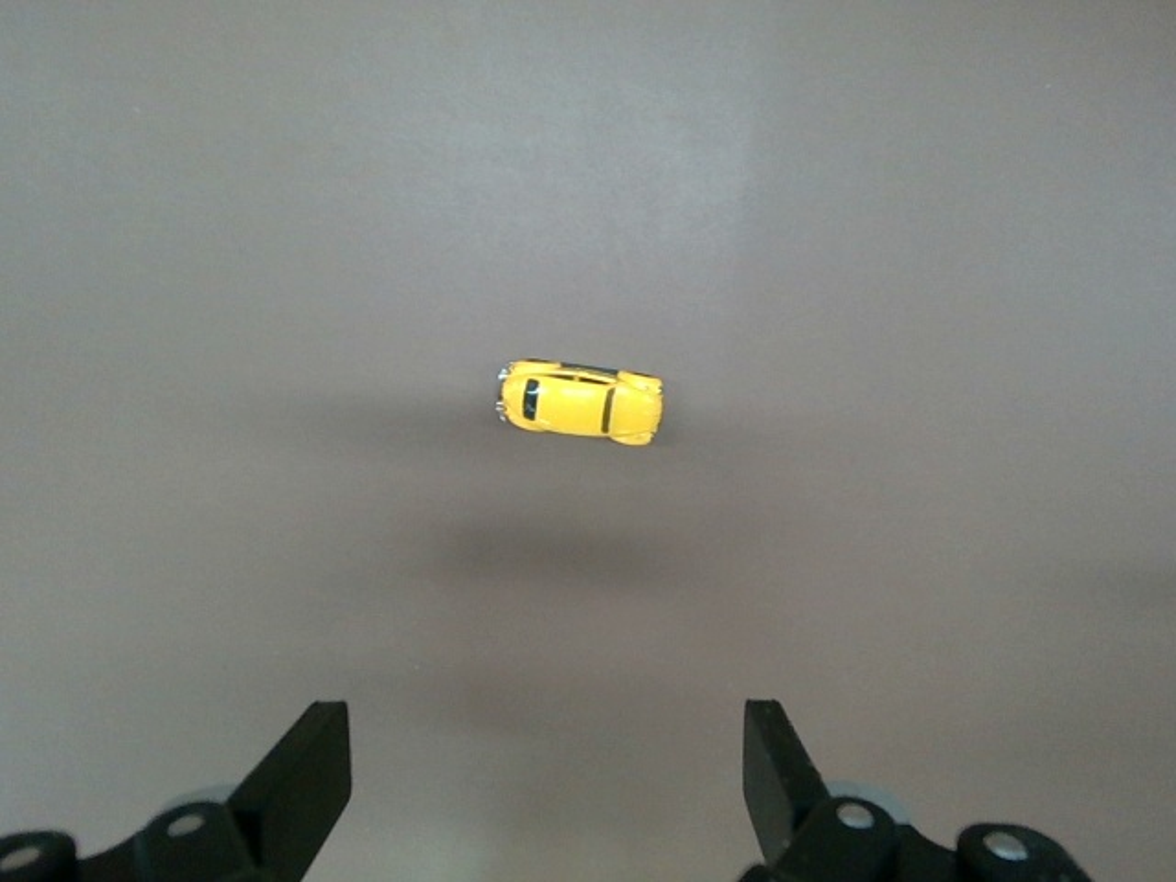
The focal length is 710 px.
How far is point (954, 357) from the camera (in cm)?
49.0
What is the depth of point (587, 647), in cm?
53.1
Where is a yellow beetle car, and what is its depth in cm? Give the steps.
Pixel: (544, 395)
Endpoints: (500, 389), (660, 412)
Apparent size = sqrt((660 - 500)**2 + (412 - 389)**2) = 162 px
Actual size ~ 10.6 cm
Depth = focal length * actual size / apparent size = 710 * 10.6 / 162 = 46.5 cm
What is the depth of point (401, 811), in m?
0.56
